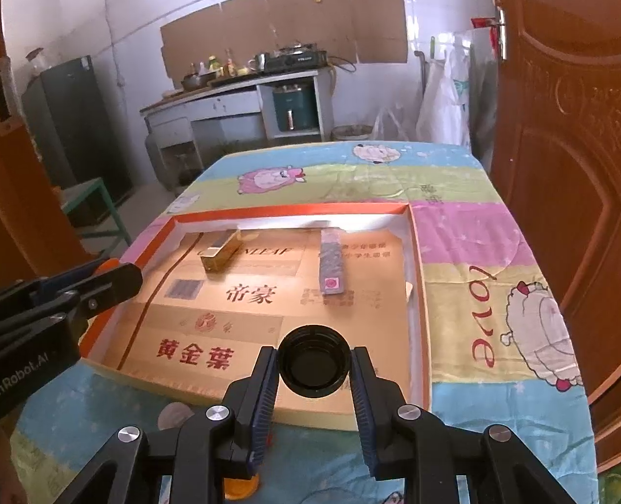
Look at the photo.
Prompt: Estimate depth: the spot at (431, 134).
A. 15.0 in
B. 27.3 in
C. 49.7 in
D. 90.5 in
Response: C. 49.7 in

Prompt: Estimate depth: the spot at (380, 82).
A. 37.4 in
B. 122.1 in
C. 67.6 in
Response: C. 67.6 in

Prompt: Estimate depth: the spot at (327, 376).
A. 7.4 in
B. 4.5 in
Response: B. 4.5 in

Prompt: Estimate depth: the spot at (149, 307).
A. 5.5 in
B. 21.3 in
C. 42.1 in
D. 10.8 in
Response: D. 10.8 in

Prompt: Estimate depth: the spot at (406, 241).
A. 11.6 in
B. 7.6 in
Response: A. 11.6 in

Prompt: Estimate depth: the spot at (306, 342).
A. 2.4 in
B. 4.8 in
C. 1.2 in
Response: B. 4.8 in

